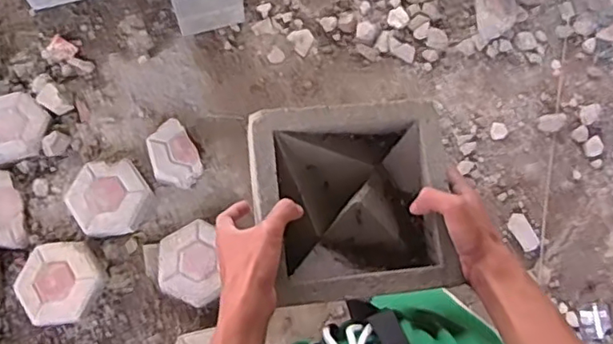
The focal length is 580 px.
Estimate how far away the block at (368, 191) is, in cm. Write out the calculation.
Edge pixels: (253, 210), (448, 189)
Real span ≈ 20.5 cm
Apparent span = √((448 − 253)² + (210 − 189)²) = 196 px
Depth = focal length × real span / apparent span = 580 × 20.5 / 196 = 60.7 cm
